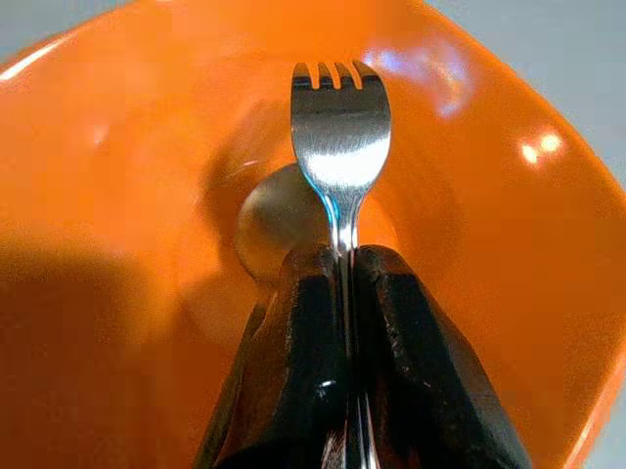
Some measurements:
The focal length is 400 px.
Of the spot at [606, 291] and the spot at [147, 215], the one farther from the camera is the spot at [147, 215].
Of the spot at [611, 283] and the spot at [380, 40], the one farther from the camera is the spot at [380, 40].
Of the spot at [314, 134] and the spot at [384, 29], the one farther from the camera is the spot at [384, 29].
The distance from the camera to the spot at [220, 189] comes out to 16.2 cm.
